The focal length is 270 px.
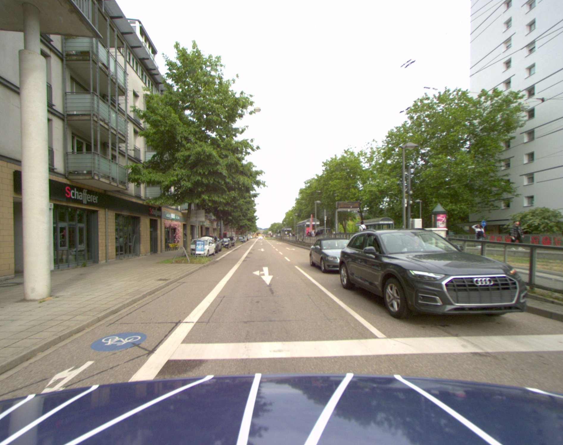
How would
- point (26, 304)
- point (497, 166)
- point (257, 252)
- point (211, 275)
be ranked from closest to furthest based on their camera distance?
point (26, 304) → point (211, 275) → point (257, 252) → point (497, 166)

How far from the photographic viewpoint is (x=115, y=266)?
1392 cm

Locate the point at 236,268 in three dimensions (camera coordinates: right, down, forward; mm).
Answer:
(-2511, 2495, 14488)

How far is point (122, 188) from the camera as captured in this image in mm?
14382

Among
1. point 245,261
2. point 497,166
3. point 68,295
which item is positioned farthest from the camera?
point 497,166

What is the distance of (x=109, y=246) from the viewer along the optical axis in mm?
15081

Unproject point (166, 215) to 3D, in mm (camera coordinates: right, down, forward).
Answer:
(-10962, -620, 24652)

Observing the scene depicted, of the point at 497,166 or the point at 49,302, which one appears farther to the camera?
the point at 497,166

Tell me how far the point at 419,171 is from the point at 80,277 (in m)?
46.4

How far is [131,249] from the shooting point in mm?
19244

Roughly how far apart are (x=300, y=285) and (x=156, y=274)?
6.54 meters

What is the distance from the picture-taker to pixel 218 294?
306 inches

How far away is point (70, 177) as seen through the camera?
11841mm

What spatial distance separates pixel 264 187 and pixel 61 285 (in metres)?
11.8

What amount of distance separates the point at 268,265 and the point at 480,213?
34.9 metres

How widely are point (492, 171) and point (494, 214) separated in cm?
975

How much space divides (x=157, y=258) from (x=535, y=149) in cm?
4615

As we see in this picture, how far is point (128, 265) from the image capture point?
572 inches

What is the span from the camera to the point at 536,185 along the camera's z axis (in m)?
37.3

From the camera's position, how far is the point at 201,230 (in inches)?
1565

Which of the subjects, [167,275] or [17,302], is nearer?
[17,302]

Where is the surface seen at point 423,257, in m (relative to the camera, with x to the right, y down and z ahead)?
(3.30, 0.85, 6.72)

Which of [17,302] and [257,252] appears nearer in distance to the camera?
[17,302]
